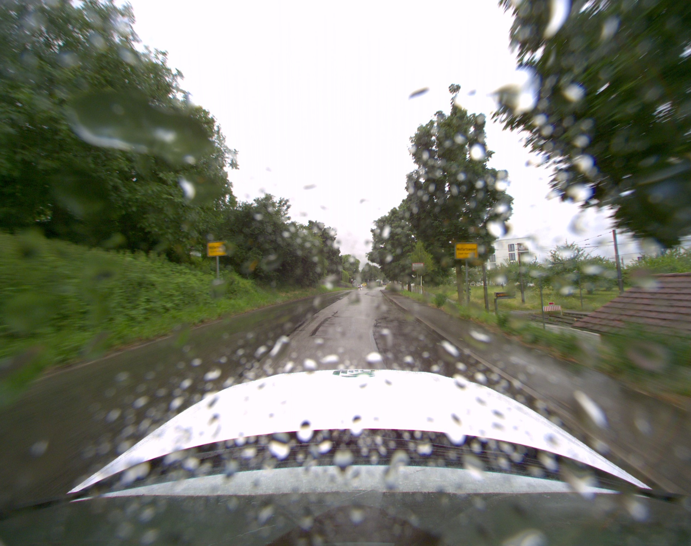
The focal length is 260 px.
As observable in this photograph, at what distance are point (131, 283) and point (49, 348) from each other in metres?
2.96

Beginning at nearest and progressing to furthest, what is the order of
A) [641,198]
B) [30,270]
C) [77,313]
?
[641,198] → [30,270] → [77,313]

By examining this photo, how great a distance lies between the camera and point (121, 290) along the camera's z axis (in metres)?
6.56

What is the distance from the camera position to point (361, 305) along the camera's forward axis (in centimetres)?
1352

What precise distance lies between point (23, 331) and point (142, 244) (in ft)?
56.0

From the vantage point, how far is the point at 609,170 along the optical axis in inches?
150

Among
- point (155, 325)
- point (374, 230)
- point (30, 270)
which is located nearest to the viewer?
point (30, 270)

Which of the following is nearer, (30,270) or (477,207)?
(30,270)

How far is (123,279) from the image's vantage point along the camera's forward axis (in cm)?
720

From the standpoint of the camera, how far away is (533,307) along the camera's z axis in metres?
33.3

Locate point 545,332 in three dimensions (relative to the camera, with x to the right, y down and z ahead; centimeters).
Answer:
(363, 113, 481)

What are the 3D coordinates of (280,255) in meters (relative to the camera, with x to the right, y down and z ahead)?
(-4.96, -1.14, 18.30)

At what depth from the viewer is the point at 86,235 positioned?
1359 centimetres

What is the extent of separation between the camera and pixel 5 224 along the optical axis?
10.4 meters

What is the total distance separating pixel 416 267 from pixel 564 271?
3092cm

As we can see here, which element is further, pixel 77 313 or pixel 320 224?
pixel 320 224

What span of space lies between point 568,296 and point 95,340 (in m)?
48.0

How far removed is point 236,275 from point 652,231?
15549 mm

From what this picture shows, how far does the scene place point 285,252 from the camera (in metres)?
18.7

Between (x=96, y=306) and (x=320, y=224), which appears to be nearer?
(x=96, y=306)

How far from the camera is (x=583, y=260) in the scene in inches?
1424

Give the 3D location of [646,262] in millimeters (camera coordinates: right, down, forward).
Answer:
(47695, -1465, 41687)

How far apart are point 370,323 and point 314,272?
21904 mm
